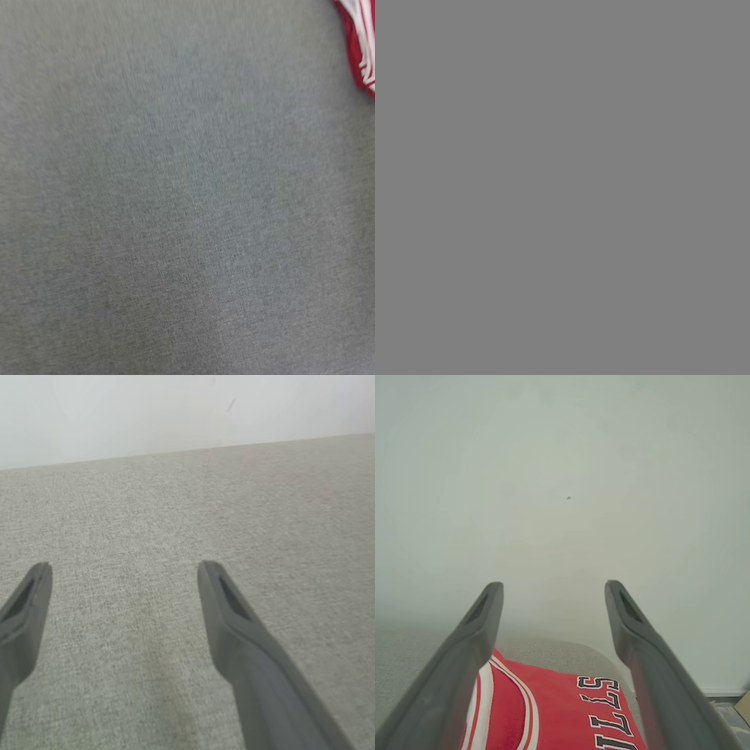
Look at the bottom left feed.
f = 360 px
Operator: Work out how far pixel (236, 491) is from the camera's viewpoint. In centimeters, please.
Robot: I'd estimate 27.3 centimeters.
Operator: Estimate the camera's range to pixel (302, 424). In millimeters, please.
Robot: About 595 millimeters from the camera.
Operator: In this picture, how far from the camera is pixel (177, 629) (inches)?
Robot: Approximately 6.4 inches.
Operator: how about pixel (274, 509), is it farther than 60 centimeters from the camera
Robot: no
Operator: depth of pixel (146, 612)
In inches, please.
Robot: It's about 6.6 inches away.
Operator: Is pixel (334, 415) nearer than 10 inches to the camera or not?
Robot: no
